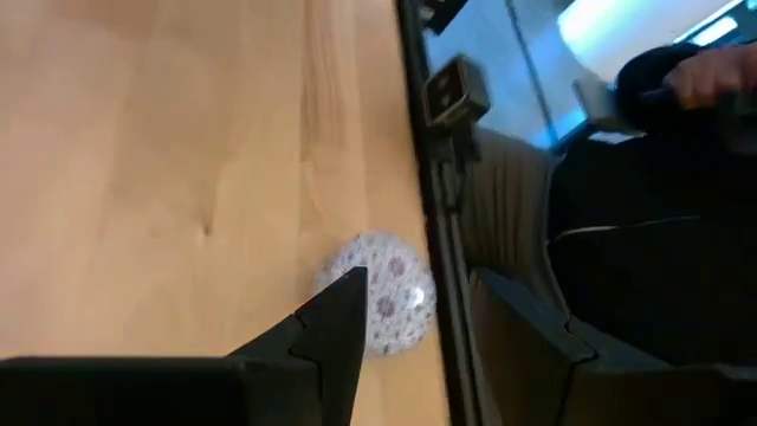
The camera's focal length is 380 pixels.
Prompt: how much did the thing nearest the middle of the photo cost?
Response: can't tell from a photo

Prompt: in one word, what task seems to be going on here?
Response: grasping

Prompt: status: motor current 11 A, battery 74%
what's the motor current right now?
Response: the motor current is 11 A.

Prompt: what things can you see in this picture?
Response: speckled disc, wooden surface, black gripper jaws, white cylinder, someone's hand

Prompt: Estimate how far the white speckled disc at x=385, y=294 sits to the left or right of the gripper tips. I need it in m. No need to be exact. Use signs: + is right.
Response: -0.01

